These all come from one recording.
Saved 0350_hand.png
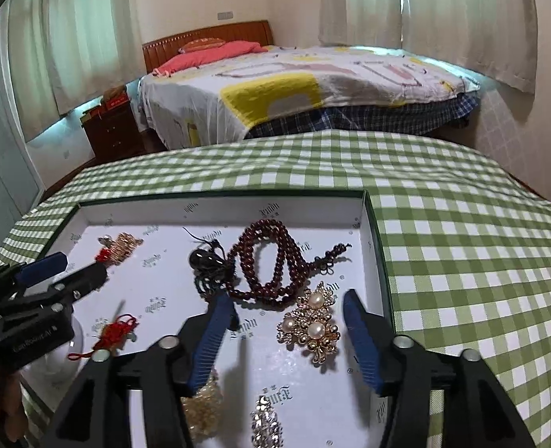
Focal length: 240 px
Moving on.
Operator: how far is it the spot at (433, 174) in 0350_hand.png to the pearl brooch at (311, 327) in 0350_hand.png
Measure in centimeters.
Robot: 26.2
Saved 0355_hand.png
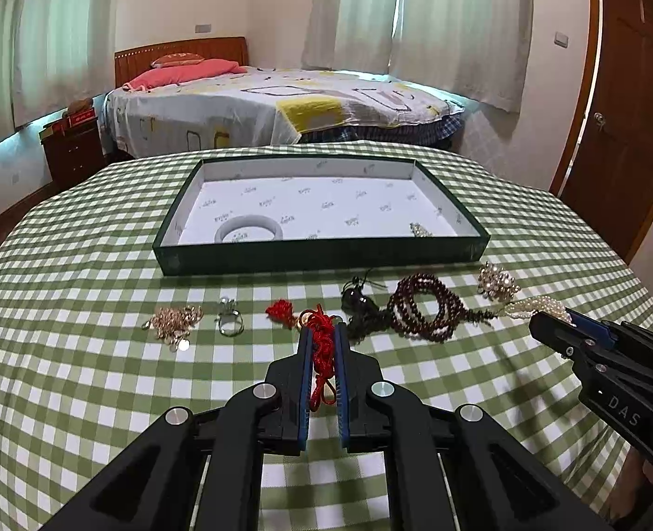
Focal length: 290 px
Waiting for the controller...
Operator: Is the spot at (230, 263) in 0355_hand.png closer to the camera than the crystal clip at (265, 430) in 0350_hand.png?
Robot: no
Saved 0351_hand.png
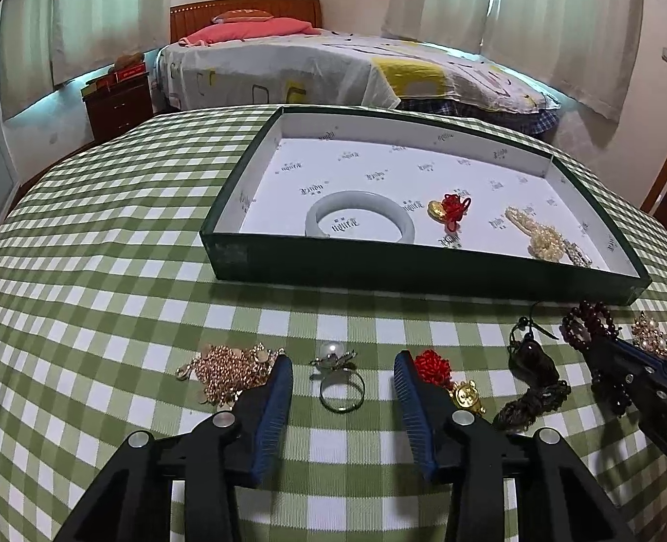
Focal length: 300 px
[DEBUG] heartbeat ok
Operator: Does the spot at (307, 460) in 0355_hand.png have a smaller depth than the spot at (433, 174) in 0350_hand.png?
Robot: yes
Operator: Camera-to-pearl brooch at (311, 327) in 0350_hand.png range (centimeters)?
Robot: 12.0
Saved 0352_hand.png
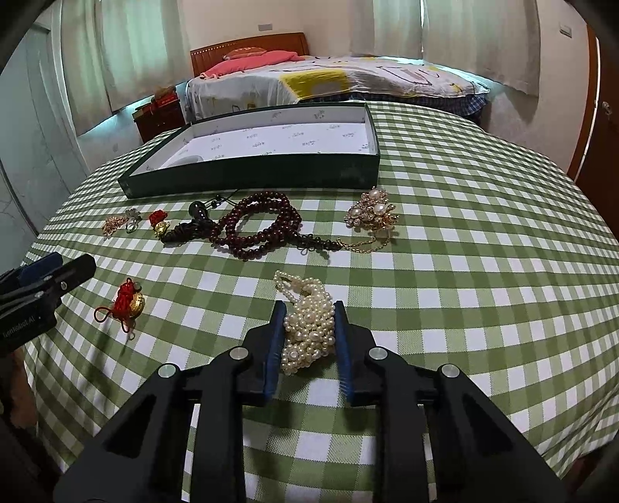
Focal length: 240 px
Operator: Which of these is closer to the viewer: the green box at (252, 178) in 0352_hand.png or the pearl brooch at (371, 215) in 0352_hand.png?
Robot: pearl brooch
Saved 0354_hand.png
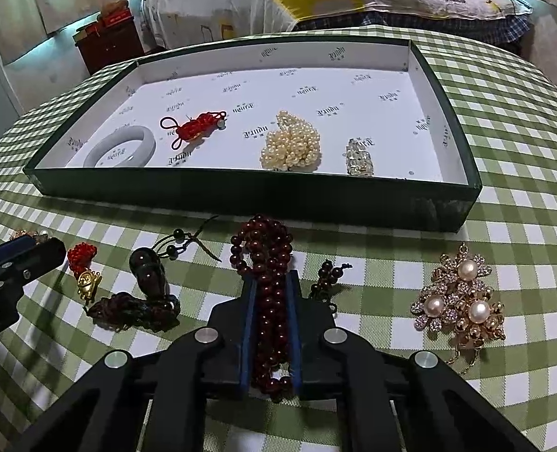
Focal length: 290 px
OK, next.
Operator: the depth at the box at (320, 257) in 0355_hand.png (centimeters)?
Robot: 24.9
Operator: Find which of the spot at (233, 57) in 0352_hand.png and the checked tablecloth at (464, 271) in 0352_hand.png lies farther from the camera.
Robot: spot at (233, 57) in 0352_hand.png
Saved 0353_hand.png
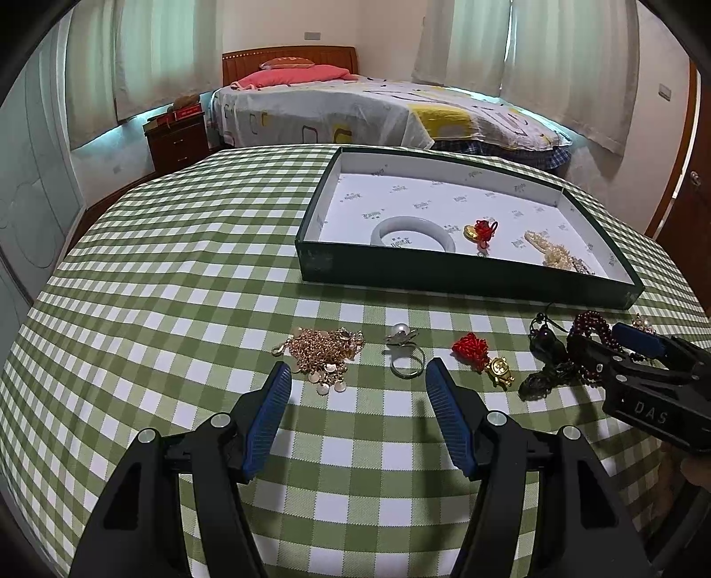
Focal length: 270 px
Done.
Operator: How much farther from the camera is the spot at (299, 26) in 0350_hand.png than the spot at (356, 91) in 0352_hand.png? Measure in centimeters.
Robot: 115.3
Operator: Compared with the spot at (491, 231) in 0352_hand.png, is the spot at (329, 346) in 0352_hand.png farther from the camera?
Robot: no
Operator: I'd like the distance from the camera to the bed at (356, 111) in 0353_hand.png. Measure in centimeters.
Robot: 57.7
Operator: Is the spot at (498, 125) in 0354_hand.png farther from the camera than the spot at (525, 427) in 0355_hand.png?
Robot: yes
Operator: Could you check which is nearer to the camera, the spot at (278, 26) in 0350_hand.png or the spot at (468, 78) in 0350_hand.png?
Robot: spot at (468, 78) in 0350_hand.png
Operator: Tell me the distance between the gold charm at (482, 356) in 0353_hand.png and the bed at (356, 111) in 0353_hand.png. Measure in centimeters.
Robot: 67.0
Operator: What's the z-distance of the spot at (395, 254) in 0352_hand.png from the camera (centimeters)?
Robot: 15.6
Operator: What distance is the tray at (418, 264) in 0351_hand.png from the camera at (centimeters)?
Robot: 14.2
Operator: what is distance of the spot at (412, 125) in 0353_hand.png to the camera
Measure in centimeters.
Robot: 48.5
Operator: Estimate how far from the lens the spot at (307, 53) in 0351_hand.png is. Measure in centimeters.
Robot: 54.0
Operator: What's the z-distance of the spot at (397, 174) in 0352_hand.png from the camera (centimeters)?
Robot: 22.7
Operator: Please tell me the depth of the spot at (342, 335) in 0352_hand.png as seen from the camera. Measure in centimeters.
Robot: 8.9
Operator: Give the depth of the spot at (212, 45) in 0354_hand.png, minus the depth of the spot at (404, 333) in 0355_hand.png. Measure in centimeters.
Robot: 6.4
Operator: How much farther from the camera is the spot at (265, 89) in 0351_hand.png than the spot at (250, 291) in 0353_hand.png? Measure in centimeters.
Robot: 51.6
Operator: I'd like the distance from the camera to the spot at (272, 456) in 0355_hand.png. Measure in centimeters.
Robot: 13.6
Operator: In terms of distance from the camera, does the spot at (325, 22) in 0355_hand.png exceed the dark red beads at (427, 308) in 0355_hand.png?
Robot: yes
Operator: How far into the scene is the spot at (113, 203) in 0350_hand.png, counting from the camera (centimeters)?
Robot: 22.6
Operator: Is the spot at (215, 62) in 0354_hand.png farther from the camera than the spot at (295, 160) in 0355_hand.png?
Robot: no
